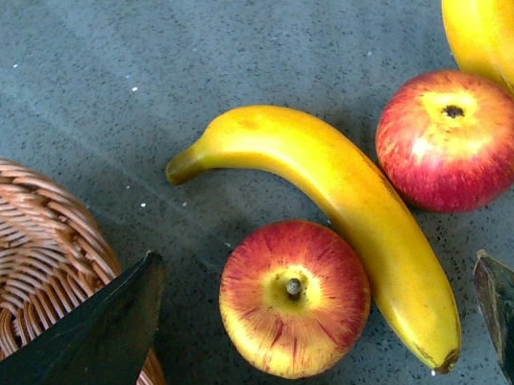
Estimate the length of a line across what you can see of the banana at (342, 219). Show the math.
Physical size ≈ 16.4 cm
Endpoints: (209, 124), (455, 300)
Size in pixels = √((455 − 209)² + (300 − 124)²) = 302 px
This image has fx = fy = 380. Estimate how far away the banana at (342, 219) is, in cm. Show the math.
Distance from the camera = focal length × physical size / size in pixels = 380 × 16.4 / 302 = 20.6 cm
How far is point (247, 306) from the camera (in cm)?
16.2
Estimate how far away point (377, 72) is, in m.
0.264
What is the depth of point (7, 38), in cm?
35.5
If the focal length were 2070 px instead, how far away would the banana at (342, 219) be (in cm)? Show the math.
Distance from the camera = focal length × physical size / size in pixels = 2070 × 16.4 / 302 = 112.4 cm
